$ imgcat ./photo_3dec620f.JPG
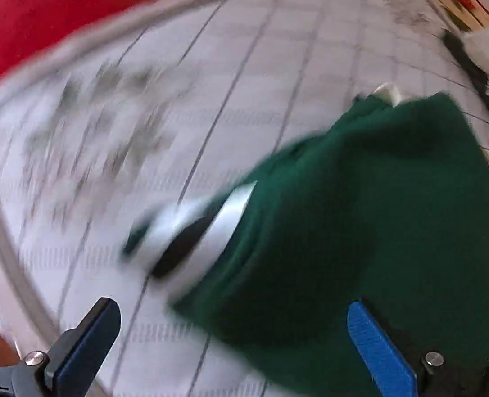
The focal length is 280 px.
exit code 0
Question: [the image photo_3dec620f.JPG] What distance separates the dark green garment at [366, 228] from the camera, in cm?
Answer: about 18.0 cm

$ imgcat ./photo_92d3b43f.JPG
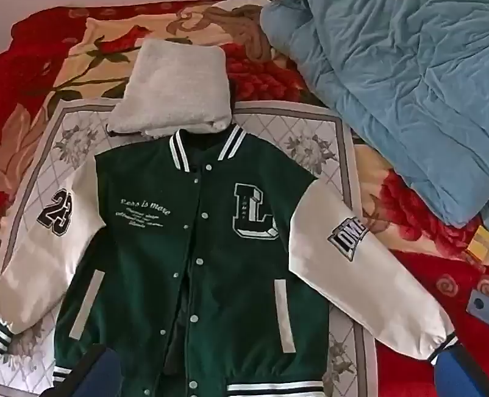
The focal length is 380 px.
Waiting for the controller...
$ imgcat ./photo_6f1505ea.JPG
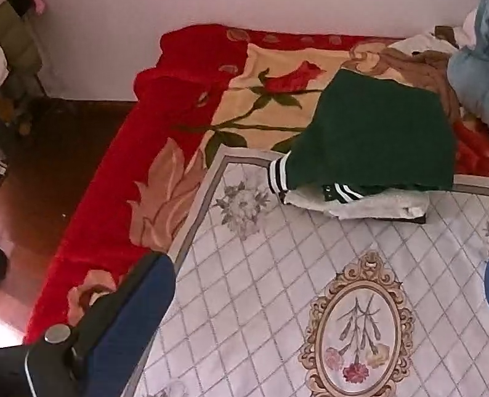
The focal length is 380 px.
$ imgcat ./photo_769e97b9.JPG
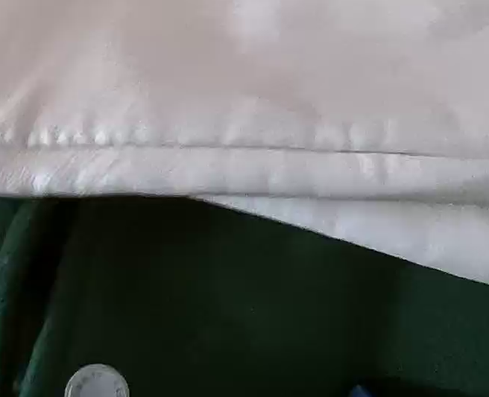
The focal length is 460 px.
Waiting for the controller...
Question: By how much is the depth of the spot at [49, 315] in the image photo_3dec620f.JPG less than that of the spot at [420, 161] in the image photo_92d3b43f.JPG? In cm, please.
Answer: 63.3 cm

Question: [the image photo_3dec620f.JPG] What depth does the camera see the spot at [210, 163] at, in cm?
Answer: about 20.6 cm

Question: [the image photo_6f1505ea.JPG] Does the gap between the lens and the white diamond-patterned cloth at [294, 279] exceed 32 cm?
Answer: yes

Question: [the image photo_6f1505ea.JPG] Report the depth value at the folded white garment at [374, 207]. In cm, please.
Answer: about 69.9 cm

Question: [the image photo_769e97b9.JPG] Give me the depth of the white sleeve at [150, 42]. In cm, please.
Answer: about 10.6 cm

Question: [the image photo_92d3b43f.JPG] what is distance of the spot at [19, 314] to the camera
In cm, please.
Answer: about 63.0 cm

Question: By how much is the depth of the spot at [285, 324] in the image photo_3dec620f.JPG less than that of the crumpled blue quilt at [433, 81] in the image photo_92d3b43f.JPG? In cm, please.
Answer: 63.1 cm

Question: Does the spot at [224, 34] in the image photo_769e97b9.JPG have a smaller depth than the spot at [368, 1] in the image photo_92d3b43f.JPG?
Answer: yes

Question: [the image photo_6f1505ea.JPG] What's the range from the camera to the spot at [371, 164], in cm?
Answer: about 64.9 cm

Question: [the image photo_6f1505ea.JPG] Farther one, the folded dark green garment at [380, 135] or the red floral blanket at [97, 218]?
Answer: the red floral blanket

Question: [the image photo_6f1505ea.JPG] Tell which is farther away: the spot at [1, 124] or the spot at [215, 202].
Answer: the spot at [1, 124]

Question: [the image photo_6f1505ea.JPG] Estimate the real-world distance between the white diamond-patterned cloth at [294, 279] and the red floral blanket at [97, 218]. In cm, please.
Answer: about 49.9 cm

